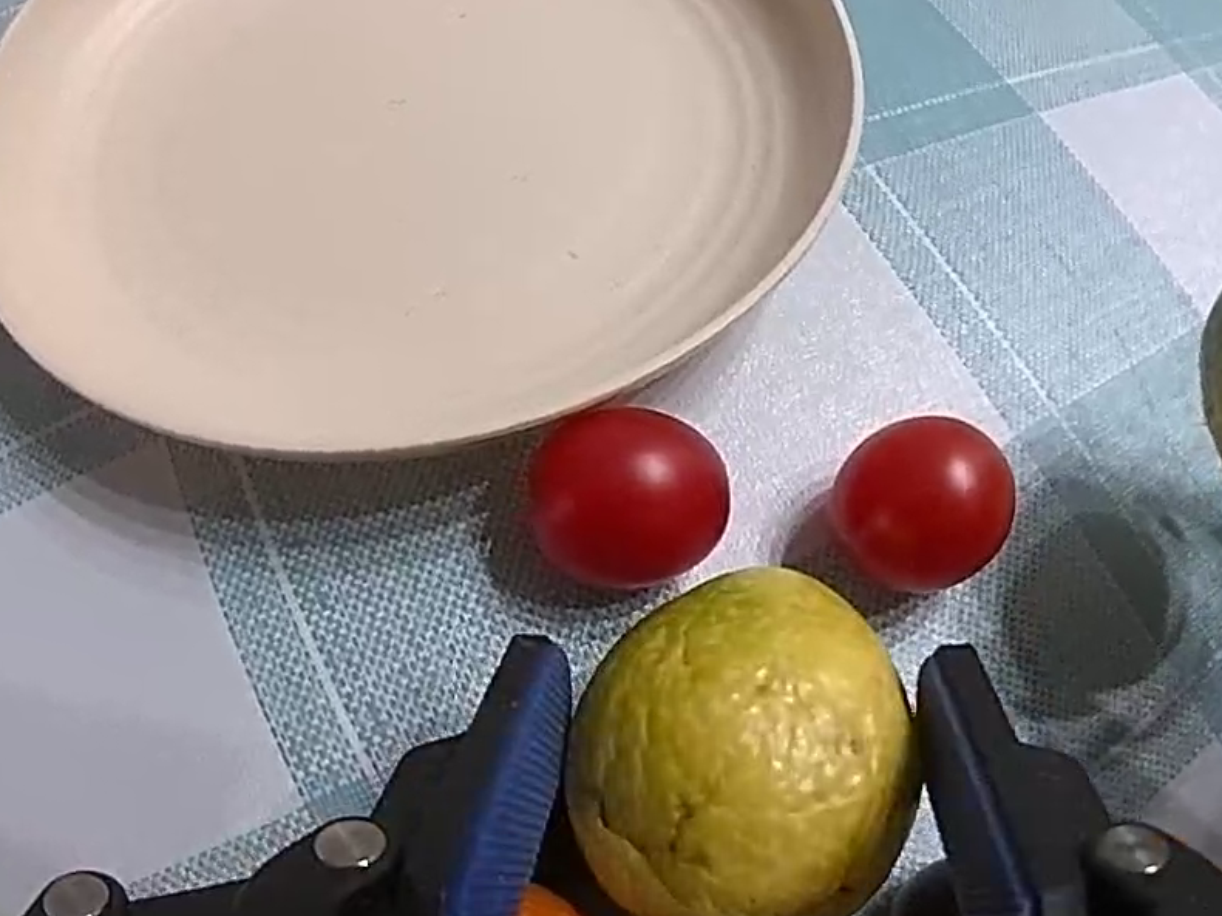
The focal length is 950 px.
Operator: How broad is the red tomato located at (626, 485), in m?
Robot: 0.034 m.
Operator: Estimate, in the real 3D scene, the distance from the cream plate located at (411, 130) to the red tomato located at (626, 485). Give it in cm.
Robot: 11.6 cm.
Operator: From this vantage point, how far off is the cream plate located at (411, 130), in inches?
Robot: 8.3 in.
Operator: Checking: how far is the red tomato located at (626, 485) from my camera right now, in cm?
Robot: 15.2 cm.
